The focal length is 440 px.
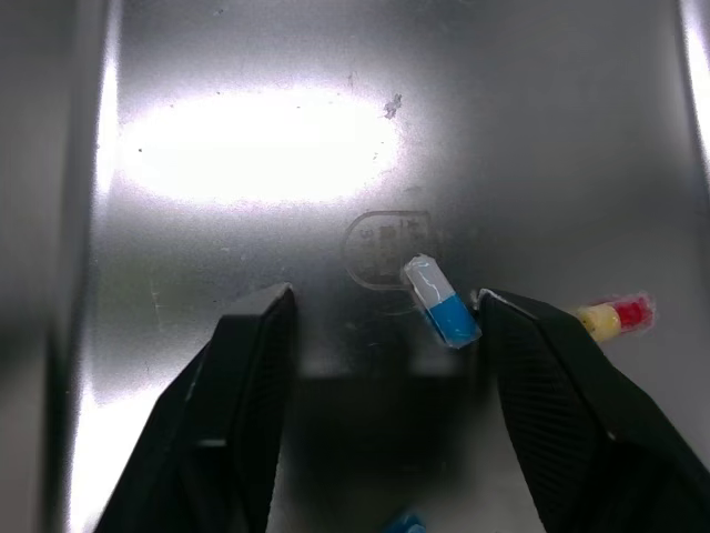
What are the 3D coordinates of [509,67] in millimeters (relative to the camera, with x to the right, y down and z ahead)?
(41, -55, 113)

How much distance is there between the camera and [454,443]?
98mm

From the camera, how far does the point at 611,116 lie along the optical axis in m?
0.113

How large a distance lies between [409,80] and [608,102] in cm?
5.4

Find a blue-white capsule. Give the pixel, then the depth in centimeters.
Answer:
[440, 302], 10.1 centimeters

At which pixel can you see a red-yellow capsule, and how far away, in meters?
(618, 315), 0.103 meters

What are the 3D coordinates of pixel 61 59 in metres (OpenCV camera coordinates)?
(-0.071, -0.052, 0.103)

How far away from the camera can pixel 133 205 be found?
0.101 m

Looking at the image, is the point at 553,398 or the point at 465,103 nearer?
the point at 553,398

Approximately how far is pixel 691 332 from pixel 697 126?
2.22 inches

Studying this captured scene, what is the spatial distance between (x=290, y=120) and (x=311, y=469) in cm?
8.3

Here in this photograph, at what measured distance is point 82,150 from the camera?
101 mm

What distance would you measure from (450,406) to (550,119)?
0.256 feet

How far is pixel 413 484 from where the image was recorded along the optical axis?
0.318ft

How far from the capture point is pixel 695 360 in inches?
4.13

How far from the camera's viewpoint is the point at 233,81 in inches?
4.24

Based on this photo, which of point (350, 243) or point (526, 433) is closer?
point (526, 433)

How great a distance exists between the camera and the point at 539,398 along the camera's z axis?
0.244ft

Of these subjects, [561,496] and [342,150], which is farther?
[342,150]
